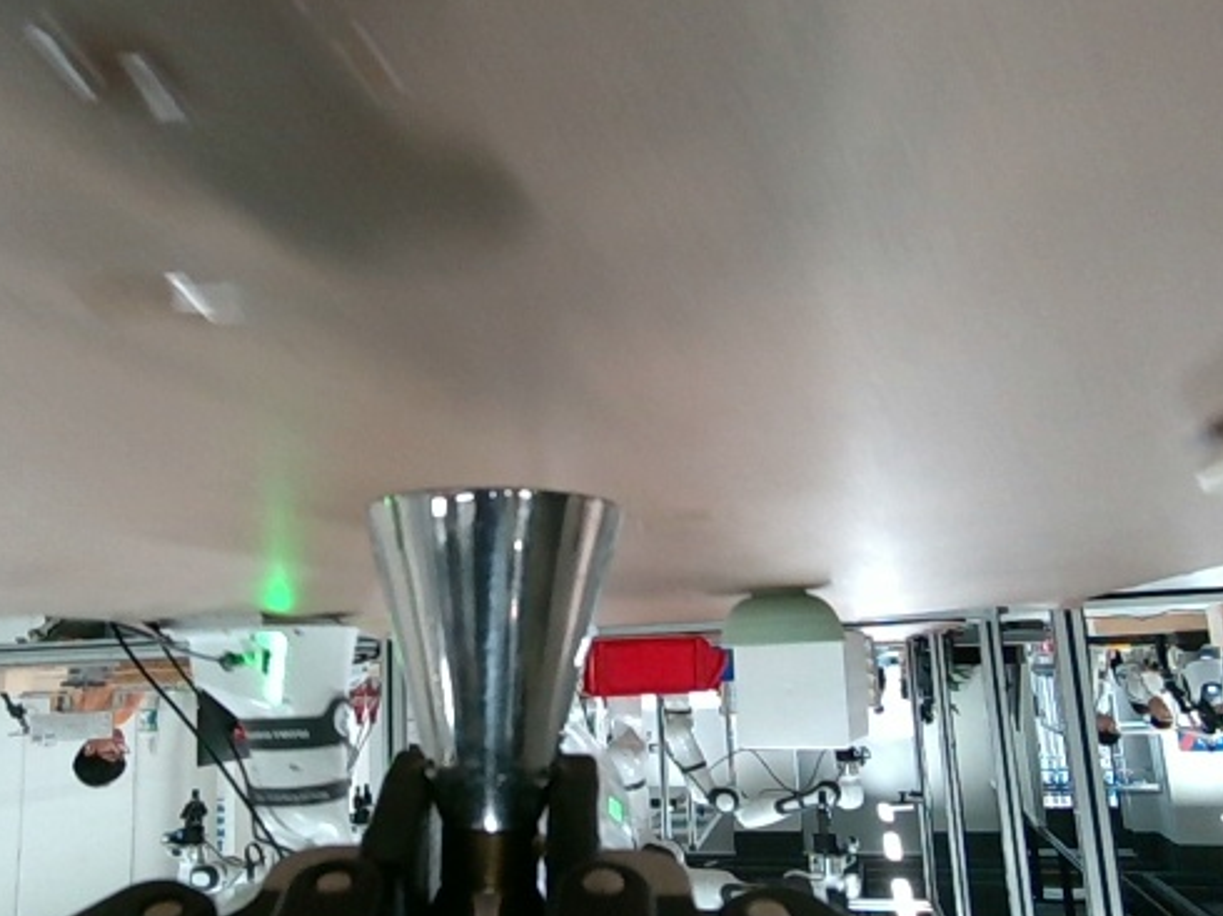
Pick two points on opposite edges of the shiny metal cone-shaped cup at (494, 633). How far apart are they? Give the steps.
True span: about 4.9 cm
Opposite edges: (494, 490), (494, 829)
Apparent span = 829 - 490 = 339 px
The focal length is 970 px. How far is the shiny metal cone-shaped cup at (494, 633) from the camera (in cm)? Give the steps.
Depth = focal length * true span / apparent span = 970 * 4.9 / 339 = 14.0 cm
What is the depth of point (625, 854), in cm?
12.8
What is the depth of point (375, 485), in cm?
34.9
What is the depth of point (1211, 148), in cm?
13.4
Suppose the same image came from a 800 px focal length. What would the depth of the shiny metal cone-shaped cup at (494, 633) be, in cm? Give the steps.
Depth = focal length * true span / apparent span = 800 * 4.9 / 339 = 11.6 cm
